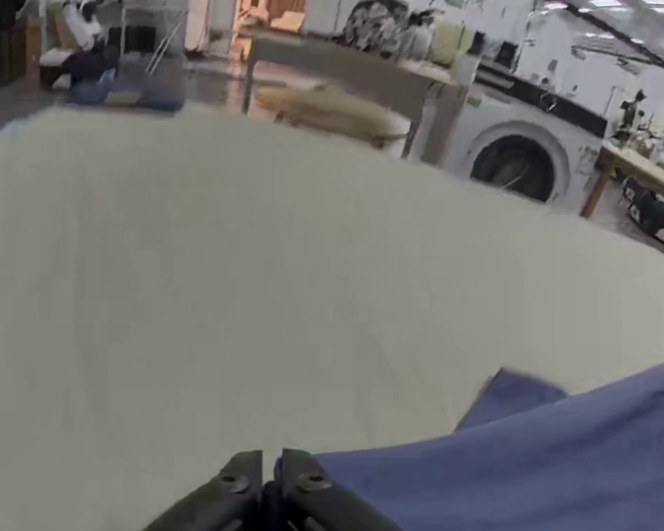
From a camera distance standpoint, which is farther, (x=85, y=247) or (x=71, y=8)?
(x=71, y=8)

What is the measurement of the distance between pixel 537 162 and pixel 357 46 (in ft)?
2.789

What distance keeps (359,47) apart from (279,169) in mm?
1081

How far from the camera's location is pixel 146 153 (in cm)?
65.5

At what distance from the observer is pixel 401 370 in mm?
400

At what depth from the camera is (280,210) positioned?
0.598 m

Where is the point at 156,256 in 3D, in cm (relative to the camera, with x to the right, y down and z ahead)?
(-20.4, -1.2, 43.4)

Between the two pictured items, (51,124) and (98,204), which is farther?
(51,124)

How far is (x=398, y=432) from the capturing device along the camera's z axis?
337 millimetres

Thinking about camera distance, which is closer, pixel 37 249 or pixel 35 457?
pixel 35 457

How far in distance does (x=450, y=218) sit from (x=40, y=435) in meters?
0.715

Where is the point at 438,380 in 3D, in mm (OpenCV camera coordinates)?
(114, 119, 400)

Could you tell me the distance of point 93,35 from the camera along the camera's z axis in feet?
8.892

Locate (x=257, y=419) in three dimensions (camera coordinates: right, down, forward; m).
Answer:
(-0.059, 0.128, 0.311)

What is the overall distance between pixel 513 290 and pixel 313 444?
0.425 meters

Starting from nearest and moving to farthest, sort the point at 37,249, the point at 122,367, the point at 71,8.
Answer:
1. the point at 122,367
2. the point at 37,249
3. the point at 71,8

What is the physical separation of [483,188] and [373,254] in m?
0.548

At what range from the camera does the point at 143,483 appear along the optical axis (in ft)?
0.776

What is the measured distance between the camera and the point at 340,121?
65.76 inches

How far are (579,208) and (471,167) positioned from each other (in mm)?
498

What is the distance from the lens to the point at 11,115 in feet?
8.030

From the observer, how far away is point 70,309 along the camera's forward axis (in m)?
0.336

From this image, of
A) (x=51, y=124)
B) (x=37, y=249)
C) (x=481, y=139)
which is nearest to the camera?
(x=37, y=249)
